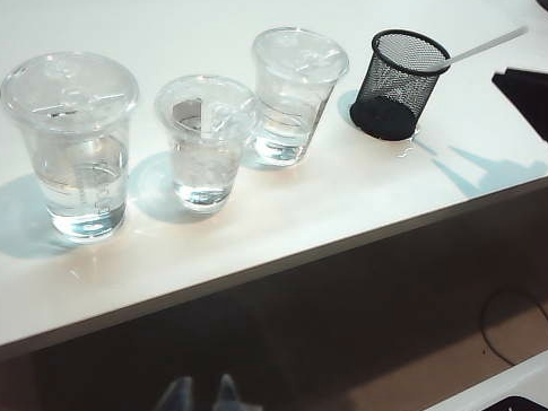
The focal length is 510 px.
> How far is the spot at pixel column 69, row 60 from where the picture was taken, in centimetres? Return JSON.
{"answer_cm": 38.8}
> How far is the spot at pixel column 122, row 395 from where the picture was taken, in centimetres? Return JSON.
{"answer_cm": 109.2}
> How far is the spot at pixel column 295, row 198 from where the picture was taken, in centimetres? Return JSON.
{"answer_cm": 54.1}
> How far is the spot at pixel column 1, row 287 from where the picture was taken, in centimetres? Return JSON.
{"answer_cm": 41.6}
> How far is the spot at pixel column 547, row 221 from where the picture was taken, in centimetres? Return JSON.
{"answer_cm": 168.6}
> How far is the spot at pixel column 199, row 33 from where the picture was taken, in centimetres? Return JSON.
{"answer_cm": 72.0}
